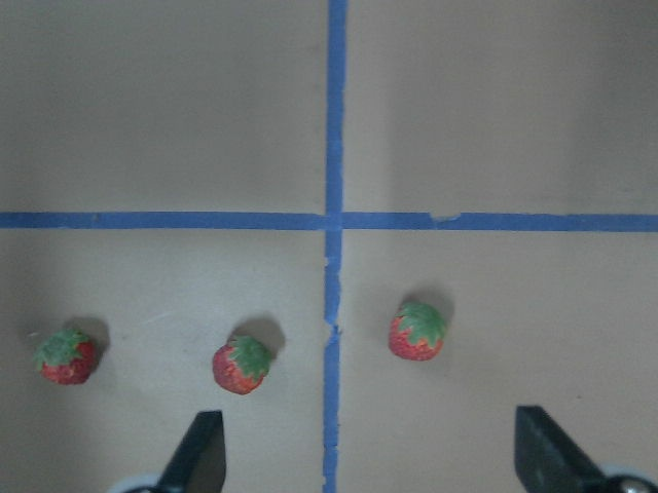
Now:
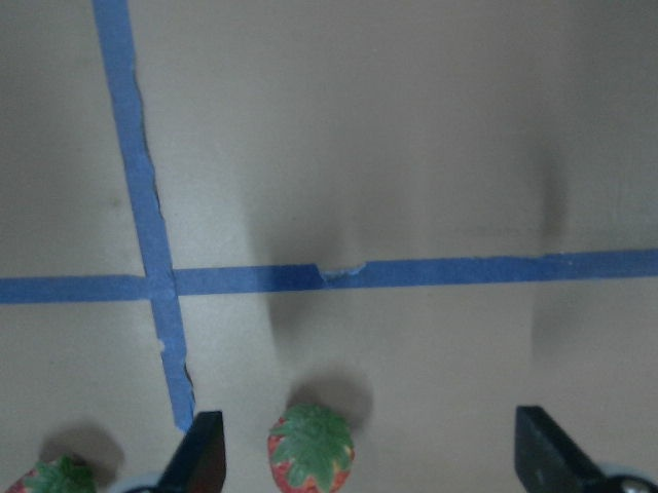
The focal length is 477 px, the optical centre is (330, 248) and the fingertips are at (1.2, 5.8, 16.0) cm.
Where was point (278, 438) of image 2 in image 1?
[400, 317]
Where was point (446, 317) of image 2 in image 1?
[507, 253]
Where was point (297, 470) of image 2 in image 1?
[415, 335]
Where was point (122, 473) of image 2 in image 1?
[281, 354]
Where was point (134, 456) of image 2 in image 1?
[292, 340]
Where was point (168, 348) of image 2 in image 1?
[330, 264]
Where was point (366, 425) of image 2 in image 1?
[449, 324]
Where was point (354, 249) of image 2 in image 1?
[454, 203]
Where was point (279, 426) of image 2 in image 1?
[400, 312]
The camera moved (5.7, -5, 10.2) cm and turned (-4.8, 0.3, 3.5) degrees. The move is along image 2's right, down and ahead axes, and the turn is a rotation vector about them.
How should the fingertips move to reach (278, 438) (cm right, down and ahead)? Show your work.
Match in image 1: (400, 317)
Lens distortion: small
Corrected for the turn = (400, 317) rotated by (4.8, -0.3, -3.5) degrees = (400, 272)
Shift in y = 272 - 438 = -166 px
Pixels from centre = 272 - 248 = 24 px
Depth = (focal length × move down - pixels from centre × move ahead) / shift = (477 × (-5) - 24 × 10.2) / (-166) = (-2385 - 244.8) / (-166) = -2629.8 / (-166) = 15.8 cm
Right of the camera = (x - centre x) × depth / focal length = (278 - 330) × 15.8 / 477 = -1.7 cm
Down from the camera = (y - centre y) × depth / focal length = (438 - 248) × 15.8 / 477 = 6.3 cm
Offset = (right, down, depth) - fingertips = (-1.7, 6.3, 15.8) - (1.2, 5.8, 16.0) = (-2.9, 0.5, -0.2) cm
Between the fingers? maybe
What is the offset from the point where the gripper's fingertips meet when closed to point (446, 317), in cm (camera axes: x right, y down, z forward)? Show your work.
Match in image 1: (507, 253)
Lens distortion: small
Corrected for the turn = (507, 253) rotated by (4.8, -0.3, -3.5) degrees = (504, 202)
Shift in y = 202 - 317 = -115 px
Pixels from centre = 202 - 248 = -46 px
Depth = (focal length × move down - pixels from centre × move ahead) / shift = (477 × (-5) - (-46) × 10.2) / (-115) = (-2385 - (-469.2)) / (-115) = -1915.8 / (-115) = 16.7 cm
Right of the camera = (x - centre x) × depth / focal length = (446 - 330) × 16.7 / 477 = 4.1 cm
Down from the camera = (y - centre y) × depth / focal length = (317 - 248) × 16.7 / 477 = 2.4 cm
Offset = (right, down, depth) - fingertips = (4.1, 2.4, 16.7) - (1.2, 5.8, 16.0) = (2.9, -3.4, 0.7) cm
Between the fingers? no
